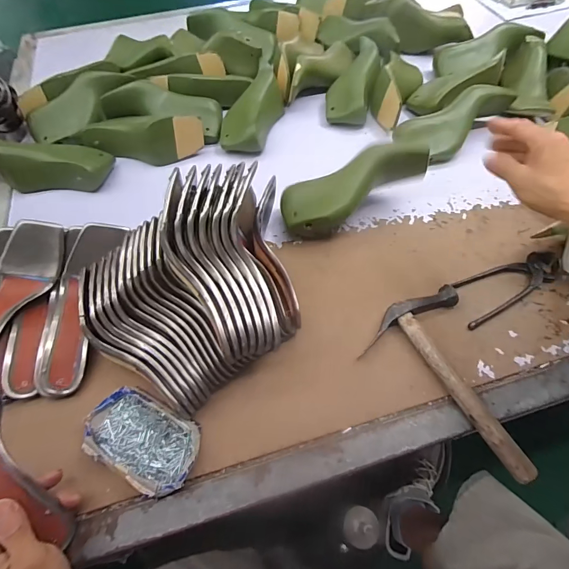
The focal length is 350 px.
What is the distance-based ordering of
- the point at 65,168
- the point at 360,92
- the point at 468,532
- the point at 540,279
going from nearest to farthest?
the point at 468,532
the point at 540,279
the point at 65,168
the point at 360,92

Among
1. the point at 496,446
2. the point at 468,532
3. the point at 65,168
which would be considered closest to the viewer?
the point at 496,446

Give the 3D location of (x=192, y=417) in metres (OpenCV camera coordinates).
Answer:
(-0.105, 0.153, 0.406)

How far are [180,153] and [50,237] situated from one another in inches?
10.78

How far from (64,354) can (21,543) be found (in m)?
0.192

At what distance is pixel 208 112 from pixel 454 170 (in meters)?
0.471

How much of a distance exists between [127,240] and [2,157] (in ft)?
1.062

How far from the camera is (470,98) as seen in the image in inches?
24.51

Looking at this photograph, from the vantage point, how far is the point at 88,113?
0.681 m

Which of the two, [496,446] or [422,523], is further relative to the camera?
[422,523]

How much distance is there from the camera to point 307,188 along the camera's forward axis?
1.685 feet

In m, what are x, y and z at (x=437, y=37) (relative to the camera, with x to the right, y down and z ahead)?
(0.339, -0.547, 0.767)

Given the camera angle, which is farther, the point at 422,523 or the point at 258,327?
the point at 422,523

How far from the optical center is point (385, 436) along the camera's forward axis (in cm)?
39.5

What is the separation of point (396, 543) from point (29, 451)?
597mm

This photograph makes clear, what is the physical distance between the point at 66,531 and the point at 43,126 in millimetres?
650

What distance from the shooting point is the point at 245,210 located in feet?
1.703

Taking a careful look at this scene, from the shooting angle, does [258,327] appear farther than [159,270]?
No

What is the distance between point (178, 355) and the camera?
415 mm

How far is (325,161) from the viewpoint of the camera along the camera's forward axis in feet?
2.181

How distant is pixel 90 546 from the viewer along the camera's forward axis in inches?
13.80

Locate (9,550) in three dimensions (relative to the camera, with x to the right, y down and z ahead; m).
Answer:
(-0.229, 0.221, 0.297)

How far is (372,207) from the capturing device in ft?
1.892
